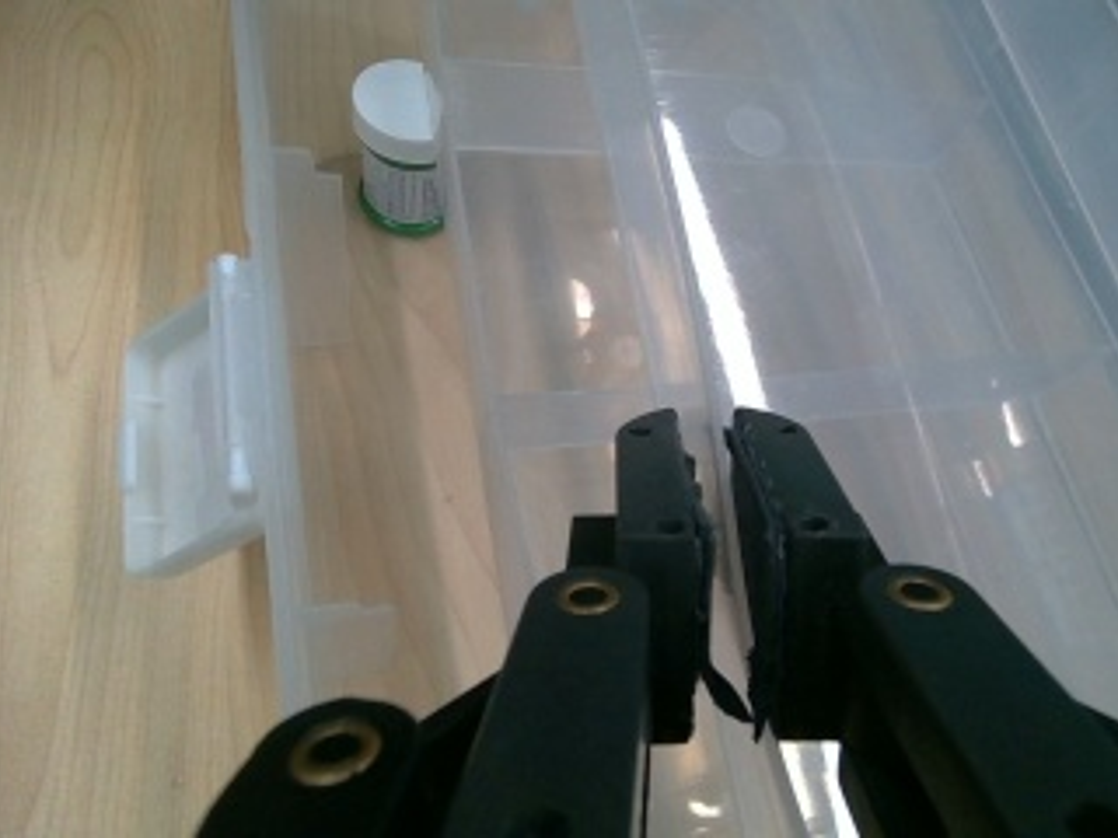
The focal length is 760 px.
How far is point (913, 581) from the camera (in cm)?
7.3
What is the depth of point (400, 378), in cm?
29.0
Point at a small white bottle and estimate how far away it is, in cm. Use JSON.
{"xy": [400, 106], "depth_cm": 27.4}
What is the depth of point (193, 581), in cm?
24.0
